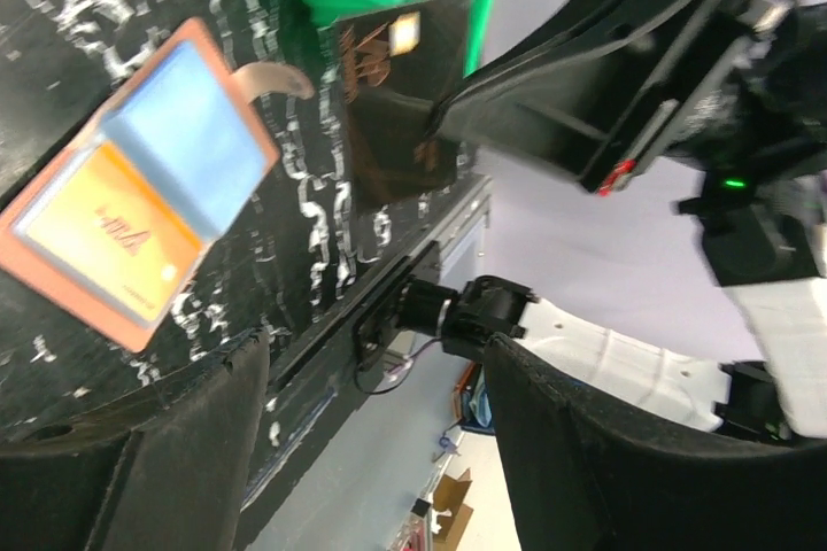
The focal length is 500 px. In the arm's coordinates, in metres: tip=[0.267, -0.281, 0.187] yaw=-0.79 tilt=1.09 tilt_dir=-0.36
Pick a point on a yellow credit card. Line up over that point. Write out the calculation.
Yellow credit card: pixel (105, 229)
Spot straight below the gripper: (58, 231)
Offset right in the image ≈ 0.022 m
Offset up in the image ≈ -0.006 m
Image right, in the arm's axes = (cos(yaw), sin(yaw)) = (cos(-0.79), sin(-0.79)) = (0.704, -0.710)
Image up, in the arm's axes = (-sin(yaw), cos(yaw)) = (0.710, 0.704)
Move = offset right · image right + offset up · image up = 0.022 · (0.704, -0.710) + (-0.006) · (0.710, 0.704) = (0.011, -0.020) m
Goal = tip + move = (0.267, -0.281) + (0.011, -0.020) = (0.278, -0.301) m
Length of the move = √(0.011² + (-0.020)²) = 0.023 m
Already lined up (within 0.02 m)? 0.023 ≥ 0.02, so no
